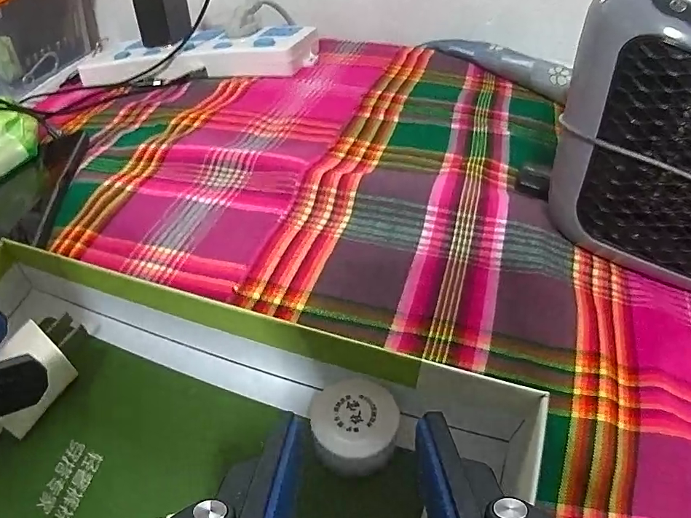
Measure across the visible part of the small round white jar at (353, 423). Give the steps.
Real size ~ 3.0 cm
Opposite edges: (353, 377), (353, 476)
Size in pixels = 476 - 377 = 99 px
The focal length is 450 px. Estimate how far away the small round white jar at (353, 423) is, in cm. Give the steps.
Depth = focal length * real size / size in pixels = 450 * 3.0 / 99 = 13.6 cm
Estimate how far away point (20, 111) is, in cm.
25.7
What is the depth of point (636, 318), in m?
0.17
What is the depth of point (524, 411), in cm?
12.2
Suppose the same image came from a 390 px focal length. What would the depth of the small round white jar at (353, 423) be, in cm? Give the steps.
Depth = focal length * real size / size in pixels = 390 * 3.0 / 99 = 11.8 cm
